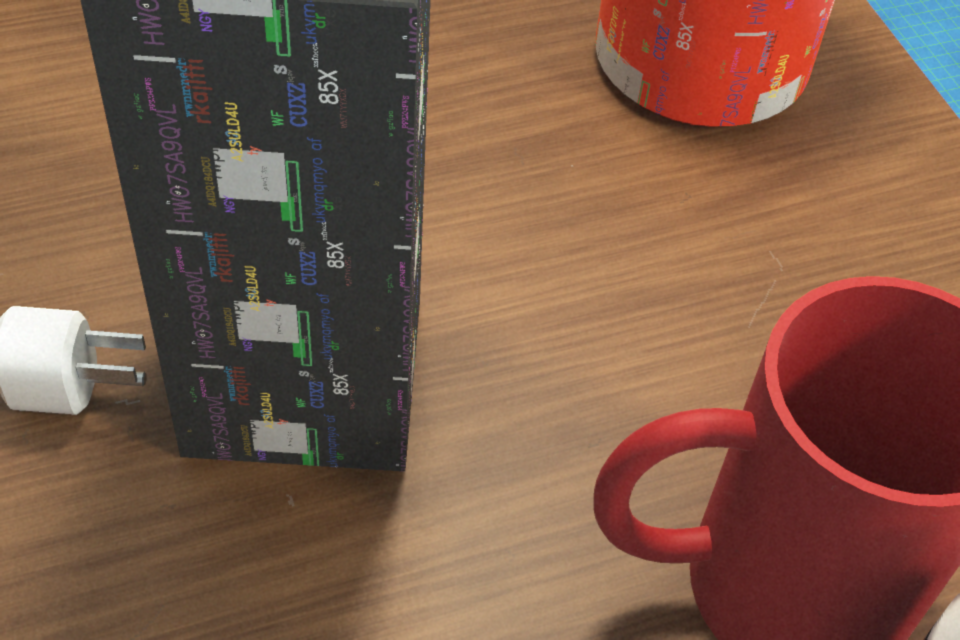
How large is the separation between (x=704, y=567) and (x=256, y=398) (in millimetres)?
141

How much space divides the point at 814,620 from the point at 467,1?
0.317 m

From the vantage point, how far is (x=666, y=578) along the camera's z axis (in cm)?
41.7

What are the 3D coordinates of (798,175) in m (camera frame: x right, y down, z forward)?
(0.123, -0.056, 0.526)

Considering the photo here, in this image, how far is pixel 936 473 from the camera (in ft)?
1.282

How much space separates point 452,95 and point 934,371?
0.789ft

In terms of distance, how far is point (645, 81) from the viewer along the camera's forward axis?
52.7 cm

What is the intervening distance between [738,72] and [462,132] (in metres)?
0.107

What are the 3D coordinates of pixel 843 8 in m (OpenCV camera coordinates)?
(0.157, -0.135, 0.590)

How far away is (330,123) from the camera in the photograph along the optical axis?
1.033 ft

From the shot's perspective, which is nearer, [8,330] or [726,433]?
[726,433]

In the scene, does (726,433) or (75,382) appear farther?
(75,382)

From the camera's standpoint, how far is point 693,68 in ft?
1.677

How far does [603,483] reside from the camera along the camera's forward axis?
0.361m

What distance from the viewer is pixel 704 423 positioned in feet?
1.123

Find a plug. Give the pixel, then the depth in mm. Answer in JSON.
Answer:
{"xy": [57, 360], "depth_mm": 415}

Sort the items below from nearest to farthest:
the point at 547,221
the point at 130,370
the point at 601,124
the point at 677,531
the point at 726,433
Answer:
the point at 726,433, the point at 677,531, the point at 130,370, the point at 547,221, the point at 601,124

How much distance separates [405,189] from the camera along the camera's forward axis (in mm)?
331
